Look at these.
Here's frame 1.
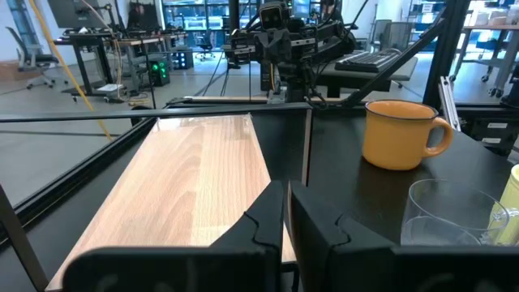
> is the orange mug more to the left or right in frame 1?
Right.
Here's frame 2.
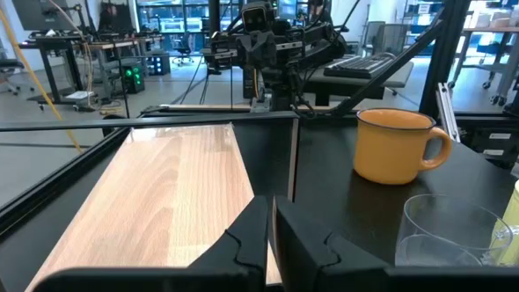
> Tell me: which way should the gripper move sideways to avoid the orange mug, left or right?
Left.
